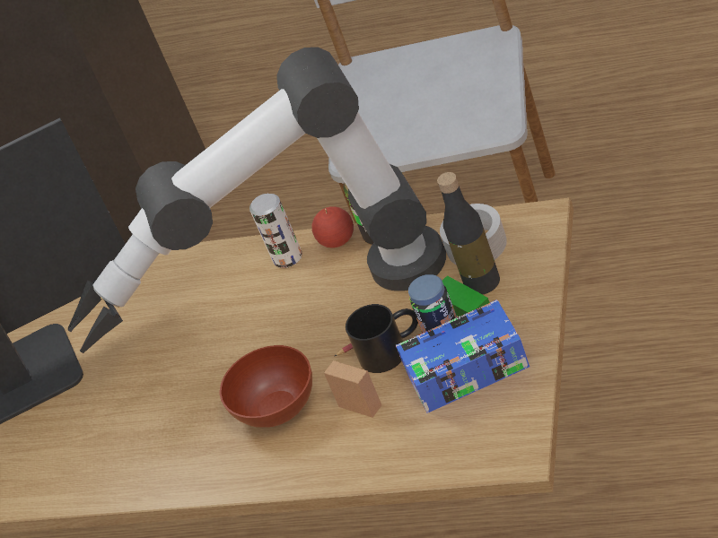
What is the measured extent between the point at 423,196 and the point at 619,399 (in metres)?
0.89

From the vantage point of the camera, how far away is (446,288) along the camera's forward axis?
3.04m

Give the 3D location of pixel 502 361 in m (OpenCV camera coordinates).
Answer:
(0.218, 0.142, 2.878)

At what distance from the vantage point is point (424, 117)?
414.4 centimetres

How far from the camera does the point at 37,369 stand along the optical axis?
3210 millimetres

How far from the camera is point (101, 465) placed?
118.80 inches

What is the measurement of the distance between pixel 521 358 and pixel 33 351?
886 mm

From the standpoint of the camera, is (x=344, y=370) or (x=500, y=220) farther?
(x=500, y=220)

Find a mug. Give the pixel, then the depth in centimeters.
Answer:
(377,336), 293.4 centimeters

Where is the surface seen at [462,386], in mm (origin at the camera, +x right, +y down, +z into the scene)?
(158, 180, 2885)

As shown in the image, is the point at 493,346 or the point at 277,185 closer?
the point at 493,346

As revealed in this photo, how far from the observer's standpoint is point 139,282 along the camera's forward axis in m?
2.99

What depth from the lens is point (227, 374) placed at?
2.99 metres

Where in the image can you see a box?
[353, 388]

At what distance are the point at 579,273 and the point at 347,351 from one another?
4.566 ft

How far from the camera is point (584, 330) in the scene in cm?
419.5

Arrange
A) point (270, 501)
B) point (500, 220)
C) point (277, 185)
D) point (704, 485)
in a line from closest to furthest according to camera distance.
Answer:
point (270, 501)
point (500, 220)
point (704, 485)
point (277, 185)

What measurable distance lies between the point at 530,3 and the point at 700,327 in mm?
1344

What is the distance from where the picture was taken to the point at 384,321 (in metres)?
3.01
